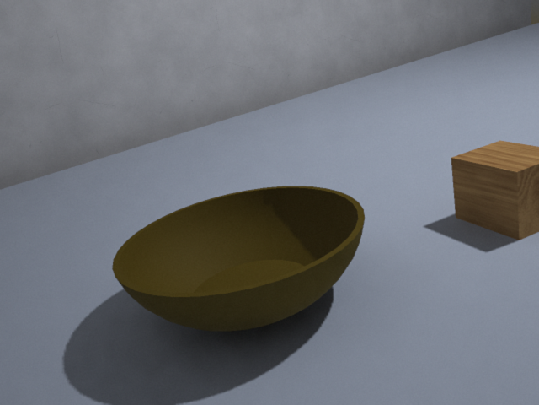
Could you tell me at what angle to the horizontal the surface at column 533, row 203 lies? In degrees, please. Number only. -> 90
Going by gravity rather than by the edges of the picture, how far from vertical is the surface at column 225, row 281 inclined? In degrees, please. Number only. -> 90
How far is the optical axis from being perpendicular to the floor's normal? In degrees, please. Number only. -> 19
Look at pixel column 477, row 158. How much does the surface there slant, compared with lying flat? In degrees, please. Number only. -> 1
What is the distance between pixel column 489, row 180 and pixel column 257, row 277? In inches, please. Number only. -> 5.1
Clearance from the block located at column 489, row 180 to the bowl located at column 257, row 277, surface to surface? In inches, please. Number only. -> 2.7
